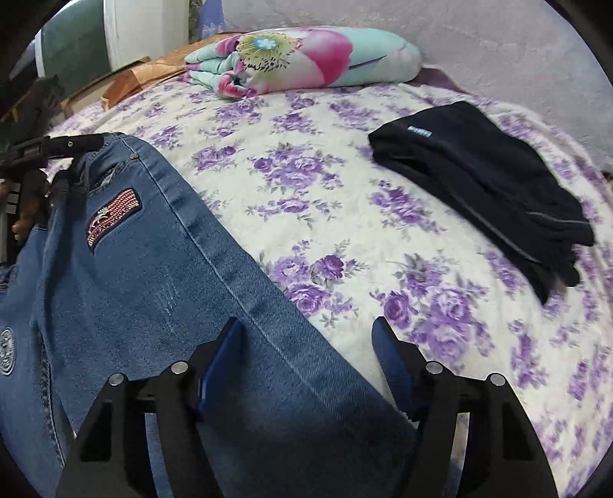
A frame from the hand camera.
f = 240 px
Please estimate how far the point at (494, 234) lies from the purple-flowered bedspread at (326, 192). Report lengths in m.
about 0.149 meters
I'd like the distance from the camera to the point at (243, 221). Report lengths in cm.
about 15.9 centimeters
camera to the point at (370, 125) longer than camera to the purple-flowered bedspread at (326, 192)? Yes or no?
yes
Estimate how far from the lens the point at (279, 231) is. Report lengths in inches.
about 6.1 inches
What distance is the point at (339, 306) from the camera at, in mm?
about 124 millimeters
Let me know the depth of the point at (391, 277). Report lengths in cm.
about 13.5 centimeters
